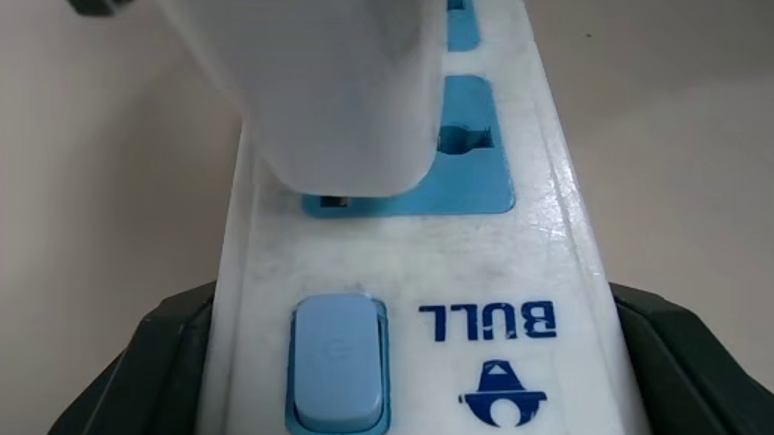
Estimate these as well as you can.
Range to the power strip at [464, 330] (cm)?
7.9 cm
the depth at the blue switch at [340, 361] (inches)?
2.9 in
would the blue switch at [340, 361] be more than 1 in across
no
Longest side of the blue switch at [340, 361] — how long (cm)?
1.8 cm
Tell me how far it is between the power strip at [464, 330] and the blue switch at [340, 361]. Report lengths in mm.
18 mm
